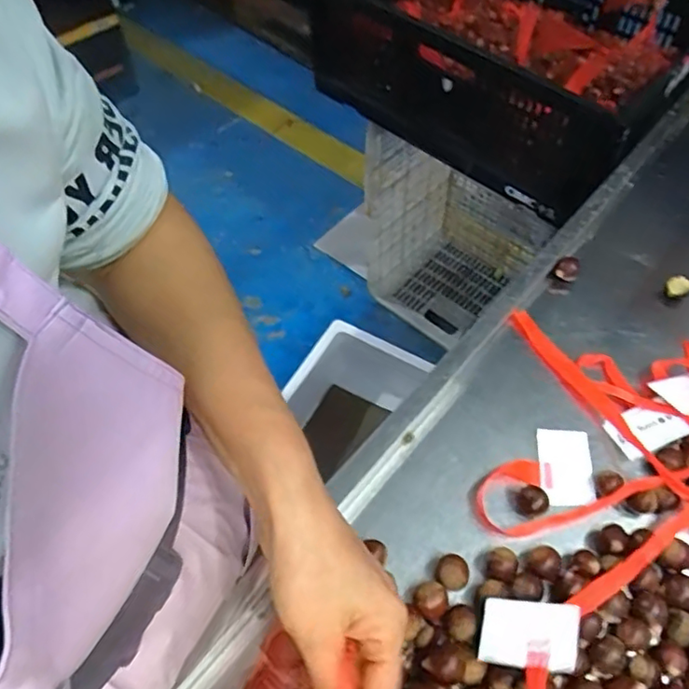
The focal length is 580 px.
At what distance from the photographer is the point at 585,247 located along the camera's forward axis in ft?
1.896

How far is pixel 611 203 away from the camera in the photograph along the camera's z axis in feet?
1.916

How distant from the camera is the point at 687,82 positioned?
747mm

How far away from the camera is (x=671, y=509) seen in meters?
0.437

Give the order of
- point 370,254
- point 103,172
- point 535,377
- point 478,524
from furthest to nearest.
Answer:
1. point 370,254
2. point 535,377
3. point 478,524
4. point 103,172

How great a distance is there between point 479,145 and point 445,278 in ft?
2.144

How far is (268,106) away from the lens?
74.83 inches

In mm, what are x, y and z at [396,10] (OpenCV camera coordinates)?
(78, -496, 848)

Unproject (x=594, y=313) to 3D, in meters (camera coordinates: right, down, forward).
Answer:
(0.242, -0.030, 0.545)

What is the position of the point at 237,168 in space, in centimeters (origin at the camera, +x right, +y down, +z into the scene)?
(-32.6, -54.4, 181.5)

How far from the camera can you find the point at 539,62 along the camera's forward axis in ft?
3.071

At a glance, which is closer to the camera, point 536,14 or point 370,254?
point 536,14

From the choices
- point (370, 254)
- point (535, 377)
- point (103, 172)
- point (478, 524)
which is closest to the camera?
point (103, 172)

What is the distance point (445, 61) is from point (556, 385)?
0.574 m

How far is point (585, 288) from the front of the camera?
566mm

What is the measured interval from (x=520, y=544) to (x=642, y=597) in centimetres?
8.9

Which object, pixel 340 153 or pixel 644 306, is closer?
pixel 644 306

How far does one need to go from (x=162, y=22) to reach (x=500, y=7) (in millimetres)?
1513

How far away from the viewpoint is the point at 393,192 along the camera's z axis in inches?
51.00

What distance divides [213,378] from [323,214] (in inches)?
55.65

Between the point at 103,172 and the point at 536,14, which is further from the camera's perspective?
the point at 536,14

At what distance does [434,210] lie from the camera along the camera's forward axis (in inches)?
59.87
